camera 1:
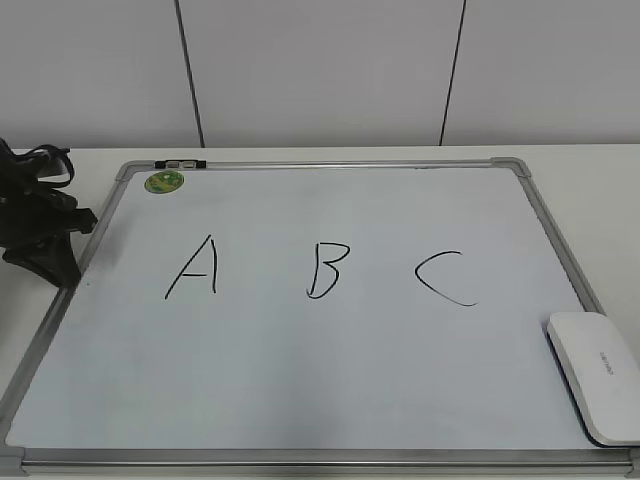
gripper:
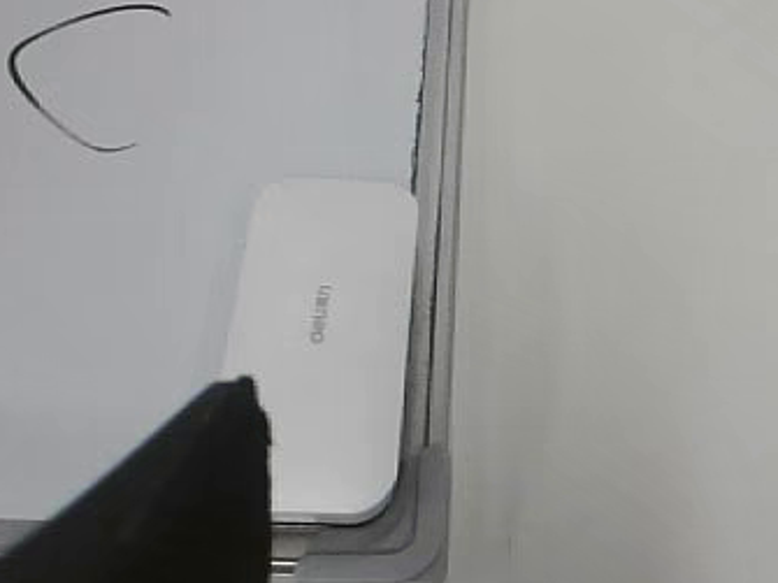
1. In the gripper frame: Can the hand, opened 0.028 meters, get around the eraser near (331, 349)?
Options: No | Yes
No
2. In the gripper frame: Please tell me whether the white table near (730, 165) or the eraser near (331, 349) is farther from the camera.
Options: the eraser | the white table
the white table
